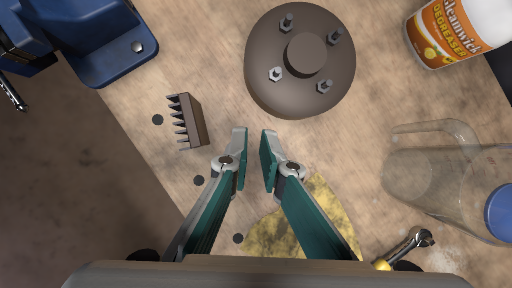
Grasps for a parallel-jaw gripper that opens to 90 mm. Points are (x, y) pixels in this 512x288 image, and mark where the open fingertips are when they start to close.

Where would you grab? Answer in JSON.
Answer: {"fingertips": [[171, 126], [208, 119]]}

